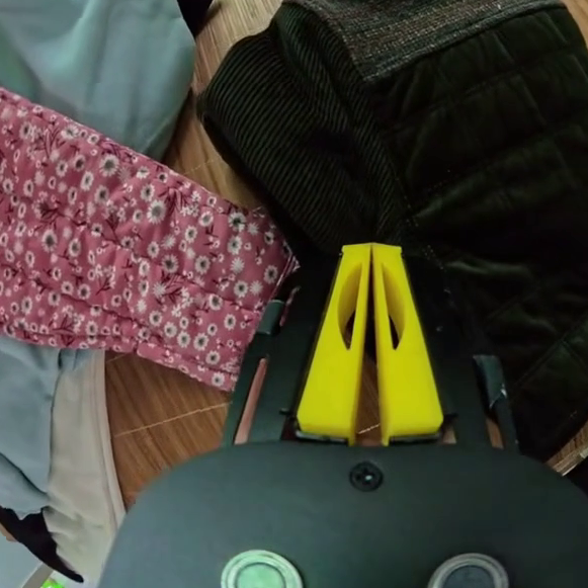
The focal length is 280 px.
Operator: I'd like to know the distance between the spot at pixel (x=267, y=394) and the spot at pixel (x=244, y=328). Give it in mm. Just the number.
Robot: 116
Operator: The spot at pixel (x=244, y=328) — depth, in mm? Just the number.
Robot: 186
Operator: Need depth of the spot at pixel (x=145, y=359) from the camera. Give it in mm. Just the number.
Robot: 223
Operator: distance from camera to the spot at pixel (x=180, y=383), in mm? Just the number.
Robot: 219
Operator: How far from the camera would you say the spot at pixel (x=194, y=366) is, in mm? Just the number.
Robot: 190
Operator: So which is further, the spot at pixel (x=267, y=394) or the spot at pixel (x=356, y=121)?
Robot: spot at pixel (x=356, y=121)
